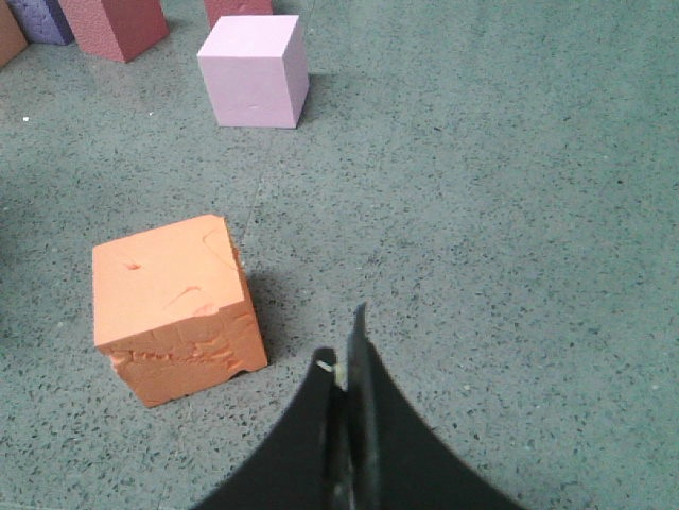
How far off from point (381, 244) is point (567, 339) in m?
0.11

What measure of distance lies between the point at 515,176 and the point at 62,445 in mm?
303

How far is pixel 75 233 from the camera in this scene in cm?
34.6

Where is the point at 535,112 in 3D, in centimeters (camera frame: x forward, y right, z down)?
(39.3, 14.9, -9.8)

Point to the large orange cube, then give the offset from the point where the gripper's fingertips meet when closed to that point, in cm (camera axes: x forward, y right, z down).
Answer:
(175, 308), offset (10.9, -7.2, -0.4)

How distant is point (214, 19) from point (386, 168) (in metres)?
0.24

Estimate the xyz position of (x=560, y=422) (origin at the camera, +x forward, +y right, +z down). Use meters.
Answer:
(0.240, 0.102, 0.082)

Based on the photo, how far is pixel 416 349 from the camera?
27.0cm

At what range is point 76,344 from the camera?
0.946 ft

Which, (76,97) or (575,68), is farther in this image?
(76,97)

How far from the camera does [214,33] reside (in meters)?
0.39

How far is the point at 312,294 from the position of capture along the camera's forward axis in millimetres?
297

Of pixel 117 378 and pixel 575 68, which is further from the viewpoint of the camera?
pixel 575 68

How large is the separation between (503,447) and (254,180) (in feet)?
0.76

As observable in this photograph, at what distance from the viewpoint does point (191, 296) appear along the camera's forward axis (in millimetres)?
229

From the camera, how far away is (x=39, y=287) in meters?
0.32

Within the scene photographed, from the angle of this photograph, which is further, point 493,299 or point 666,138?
point 666,138

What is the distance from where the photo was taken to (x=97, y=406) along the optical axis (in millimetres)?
263
